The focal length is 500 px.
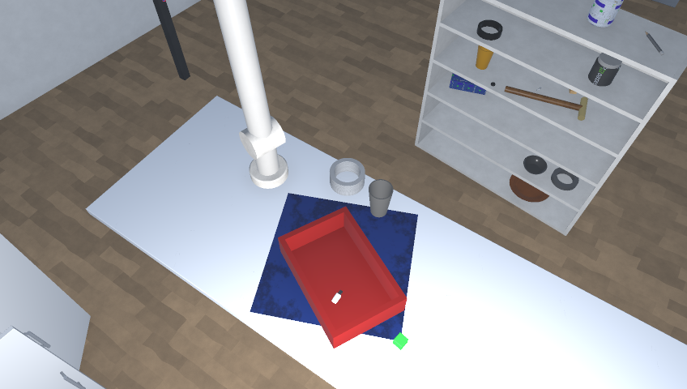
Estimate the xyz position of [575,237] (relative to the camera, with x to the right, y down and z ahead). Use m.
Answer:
(1.084, 0.199, 2.355)

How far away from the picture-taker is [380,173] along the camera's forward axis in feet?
8.431

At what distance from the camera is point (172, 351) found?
204.8 centimetres

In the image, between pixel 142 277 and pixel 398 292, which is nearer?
pixel 398 292

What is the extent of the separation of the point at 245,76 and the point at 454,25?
1164mm

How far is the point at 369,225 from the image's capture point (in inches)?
55.20

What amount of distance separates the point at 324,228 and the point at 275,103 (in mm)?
1655

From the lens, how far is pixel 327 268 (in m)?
1.323

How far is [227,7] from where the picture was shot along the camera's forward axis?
1028 millimetres

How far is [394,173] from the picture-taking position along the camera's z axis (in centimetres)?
256.7

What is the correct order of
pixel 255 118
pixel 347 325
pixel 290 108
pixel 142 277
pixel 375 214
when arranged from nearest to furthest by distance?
pixel 347 325 → pixel 255 118 → pixel 375 214 → pixel 142 277 → pixel 290 108

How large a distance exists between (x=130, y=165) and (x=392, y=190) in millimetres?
1757

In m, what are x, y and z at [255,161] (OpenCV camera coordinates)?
(-0.250, -0.093, 1.432)

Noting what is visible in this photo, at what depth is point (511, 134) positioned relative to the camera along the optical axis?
86.38 inches

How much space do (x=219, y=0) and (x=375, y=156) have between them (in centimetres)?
167.8

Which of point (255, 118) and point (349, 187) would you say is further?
point (349, 187)

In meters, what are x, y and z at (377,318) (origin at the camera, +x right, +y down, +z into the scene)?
(0.082, 0.294, 1.199)

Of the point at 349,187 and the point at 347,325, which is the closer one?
the point at 347,325

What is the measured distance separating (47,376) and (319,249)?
939mm

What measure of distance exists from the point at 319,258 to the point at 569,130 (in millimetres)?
1203

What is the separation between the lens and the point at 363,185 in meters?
1.473

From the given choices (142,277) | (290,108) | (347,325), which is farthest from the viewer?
(290,108)

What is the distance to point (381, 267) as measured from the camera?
1246 millimetres
